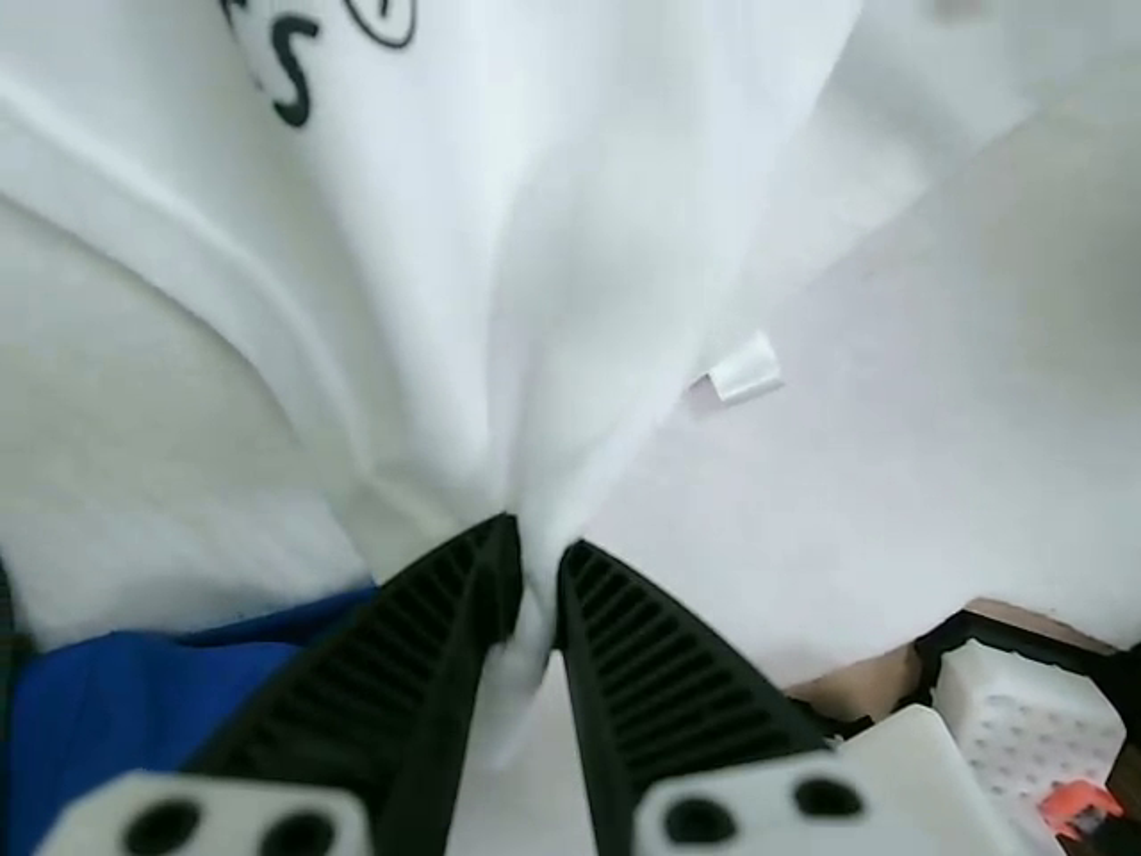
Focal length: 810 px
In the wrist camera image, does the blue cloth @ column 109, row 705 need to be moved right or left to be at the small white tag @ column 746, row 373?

Right.

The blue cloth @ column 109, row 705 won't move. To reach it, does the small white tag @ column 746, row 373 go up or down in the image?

Down.

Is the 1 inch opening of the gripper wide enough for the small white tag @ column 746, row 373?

Yes.

